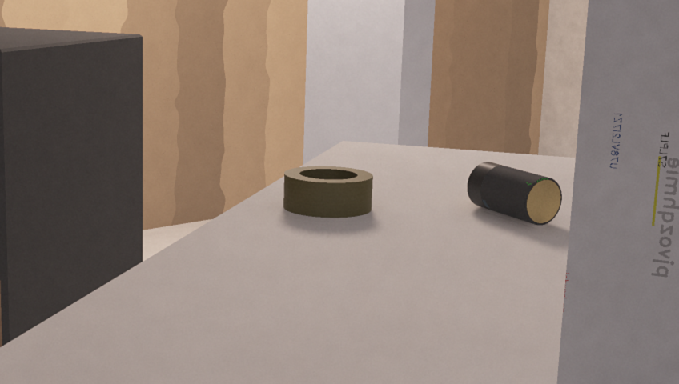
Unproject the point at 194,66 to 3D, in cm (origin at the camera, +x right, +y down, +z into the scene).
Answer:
(-47.9, -41.3, 347.3)

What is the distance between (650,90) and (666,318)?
2.51 inches

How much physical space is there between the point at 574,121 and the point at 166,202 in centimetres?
206.1

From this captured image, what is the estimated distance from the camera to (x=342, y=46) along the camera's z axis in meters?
2.30

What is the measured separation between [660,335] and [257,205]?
12.57 inches

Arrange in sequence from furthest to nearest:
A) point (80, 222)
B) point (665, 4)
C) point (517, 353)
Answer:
point (80, 222)
point (517, 353)
point (665, 4)

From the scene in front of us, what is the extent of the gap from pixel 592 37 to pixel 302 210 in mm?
292

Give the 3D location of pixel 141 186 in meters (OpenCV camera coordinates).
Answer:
(-0.336, -0.009, 1.788)

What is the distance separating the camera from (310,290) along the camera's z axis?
42.9 centimetres

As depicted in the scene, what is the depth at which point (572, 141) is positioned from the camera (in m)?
4.73

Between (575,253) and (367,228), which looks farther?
(367,228)

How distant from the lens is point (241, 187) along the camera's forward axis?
3699mm

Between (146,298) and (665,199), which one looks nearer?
(665,199)

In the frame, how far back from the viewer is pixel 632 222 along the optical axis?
0.962 ft

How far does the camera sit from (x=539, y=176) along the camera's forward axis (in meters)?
0.56

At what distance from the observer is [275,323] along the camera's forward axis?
0.39m

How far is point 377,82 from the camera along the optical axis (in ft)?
7.54
